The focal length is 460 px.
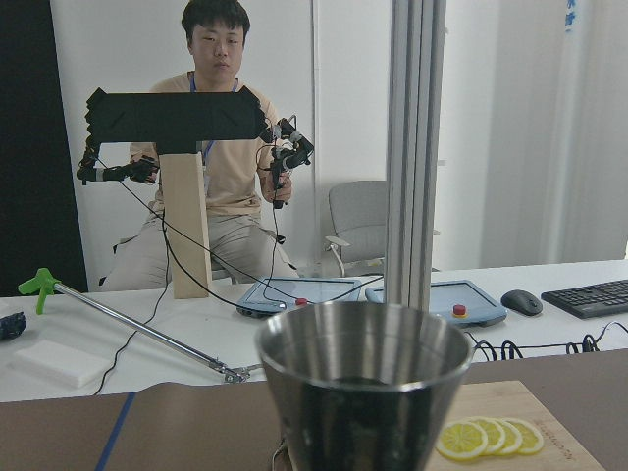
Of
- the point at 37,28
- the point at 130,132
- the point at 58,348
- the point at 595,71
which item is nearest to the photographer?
the point at 58,348

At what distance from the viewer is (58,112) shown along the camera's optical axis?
2.179m

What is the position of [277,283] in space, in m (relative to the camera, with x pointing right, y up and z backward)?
(-0.103, -0.124, -1.261)

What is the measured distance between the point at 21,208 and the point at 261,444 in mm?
2205

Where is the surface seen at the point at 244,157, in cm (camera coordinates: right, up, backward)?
(-25.8, 29.8, -168.8)

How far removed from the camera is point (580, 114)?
2.354 meters

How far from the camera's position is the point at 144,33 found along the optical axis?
2.241 meters

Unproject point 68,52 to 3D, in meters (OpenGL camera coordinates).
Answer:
(-1.192, 0.899, -2.200)

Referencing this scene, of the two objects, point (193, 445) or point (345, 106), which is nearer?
point (193, 445)

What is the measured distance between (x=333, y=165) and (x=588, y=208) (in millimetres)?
1366

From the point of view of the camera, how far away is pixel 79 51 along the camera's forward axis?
2.208 m

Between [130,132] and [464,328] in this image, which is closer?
[464,328]

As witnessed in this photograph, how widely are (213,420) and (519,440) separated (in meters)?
0.369

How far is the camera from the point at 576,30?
224.7 cm

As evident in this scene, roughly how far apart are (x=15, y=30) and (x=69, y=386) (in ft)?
6.389

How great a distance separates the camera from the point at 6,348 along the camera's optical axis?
1002 mm

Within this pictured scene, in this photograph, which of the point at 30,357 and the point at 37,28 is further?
the point at 37,28

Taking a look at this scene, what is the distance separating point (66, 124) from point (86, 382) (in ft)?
5.952

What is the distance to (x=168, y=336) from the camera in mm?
957

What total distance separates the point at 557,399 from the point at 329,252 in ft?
6.499

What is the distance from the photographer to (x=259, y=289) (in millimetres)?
1225

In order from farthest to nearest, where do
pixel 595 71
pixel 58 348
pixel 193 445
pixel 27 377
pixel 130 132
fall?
pixel 595 71
pixel 130 132
pixel 58 348
pixel 27 377
pixel 193 445

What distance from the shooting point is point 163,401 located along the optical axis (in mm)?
630
